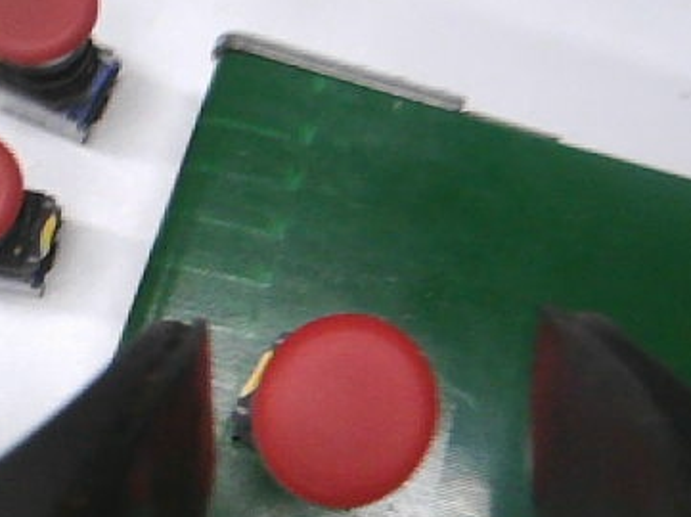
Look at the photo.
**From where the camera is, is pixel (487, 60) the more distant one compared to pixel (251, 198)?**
yep

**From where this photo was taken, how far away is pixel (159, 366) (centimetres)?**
about 10.6cm

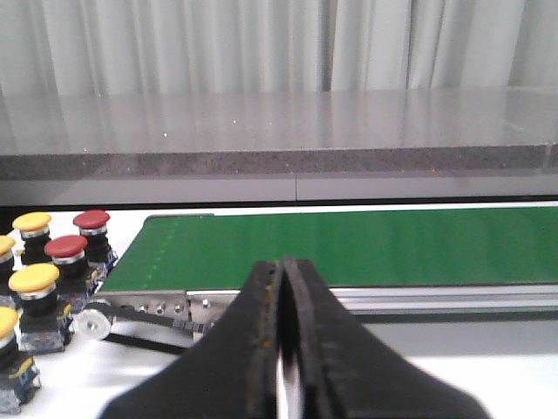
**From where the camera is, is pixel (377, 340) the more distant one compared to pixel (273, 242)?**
nope

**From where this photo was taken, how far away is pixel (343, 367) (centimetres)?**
about 6.6cm

